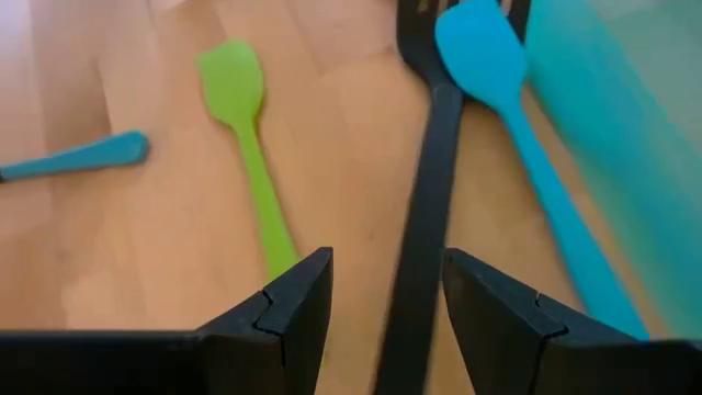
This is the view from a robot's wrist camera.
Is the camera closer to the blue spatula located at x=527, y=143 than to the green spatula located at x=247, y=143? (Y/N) Y
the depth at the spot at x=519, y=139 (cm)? 17.5 cm
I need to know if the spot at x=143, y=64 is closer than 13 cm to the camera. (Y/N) N
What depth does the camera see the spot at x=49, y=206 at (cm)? 22.2 cm
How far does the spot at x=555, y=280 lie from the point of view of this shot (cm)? 16.3 cm
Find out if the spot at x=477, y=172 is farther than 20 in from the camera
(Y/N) N
